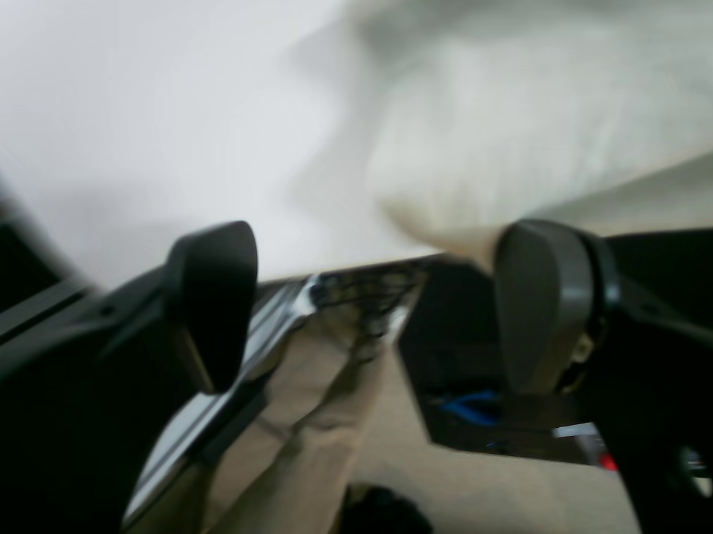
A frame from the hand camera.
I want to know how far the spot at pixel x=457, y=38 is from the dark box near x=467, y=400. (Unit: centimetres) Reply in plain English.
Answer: A string stretched from the spot at pixel x=457, y=38 to the dark box near x=467, y=400 would measure 51.3cm.
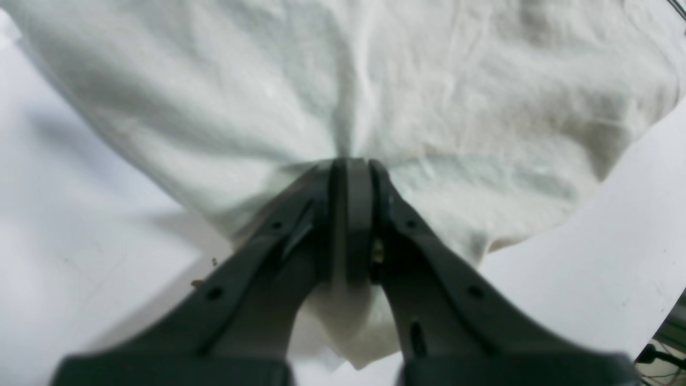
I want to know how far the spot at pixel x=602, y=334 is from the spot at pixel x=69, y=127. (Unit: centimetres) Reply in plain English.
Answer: A string stretched from the spot at pixel x=602, y=334 to the spot at pixel x=69, y=127 would measure 24.0cm.
